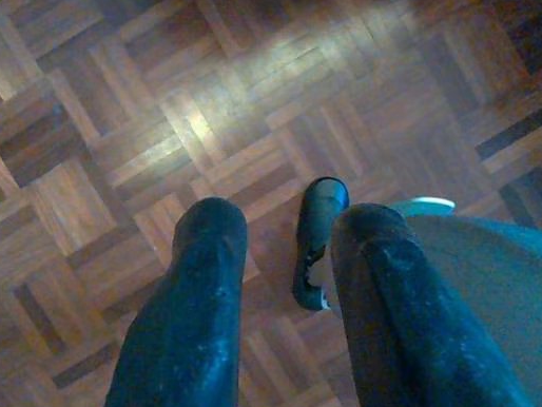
point (98, 110) to point (453, 113) straight line (centimeters) = 53.7
depth at point (453, 113) (centimeters) = 64.0
point (444, 173) depth (centimeters) = 64.6
camera depth of point (21, 388) (centimeters) = 68.4
point-to-point distance point (310, 395)–point (270, 382) (centimeters) = 6.7
viewer distance to point (118, 252) (centimeters) = 66.0
point (270, 382) distance from lens (centimeters) = 67.9
depth to point (310, 395) (centimeters) = 67.9
